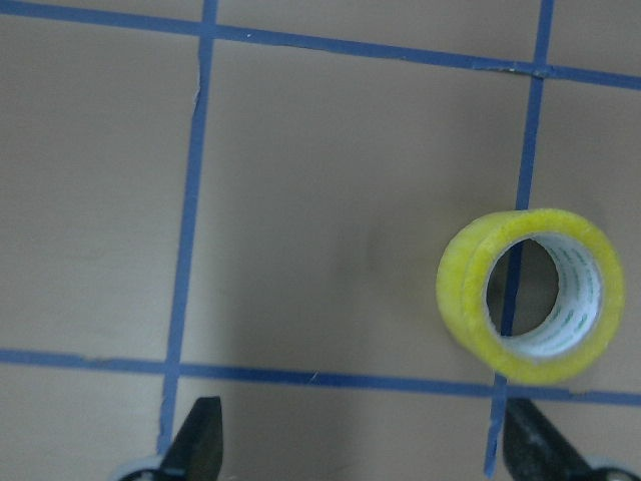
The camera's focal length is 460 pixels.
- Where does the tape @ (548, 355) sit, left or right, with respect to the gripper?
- Right, as far as I can tell.
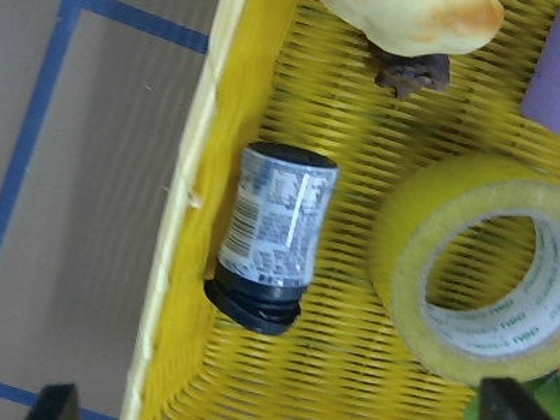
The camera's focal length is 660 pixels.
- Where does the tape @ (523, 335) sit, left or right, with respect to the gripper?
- Right, as far as I can tell.
